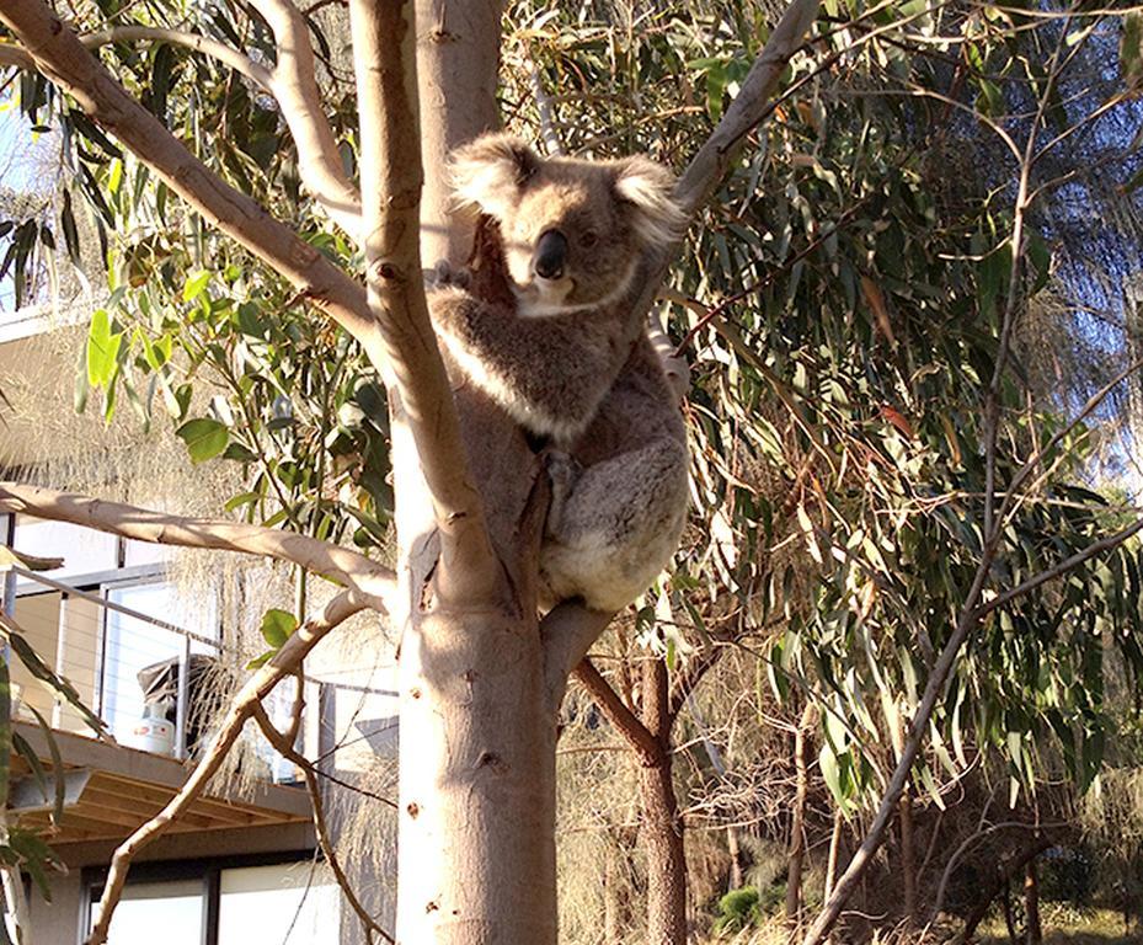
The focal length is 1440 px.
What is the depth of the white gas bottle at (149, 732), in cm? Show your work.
Endpoints: (117, 735), (175, 735)
Actual span ≈ 26.9 cm
Span in the image = 175 − 117 = 58 px
Depth = focal length × actual span / span in the image = 1440 × 26.9 / 58 = 667.9 cm
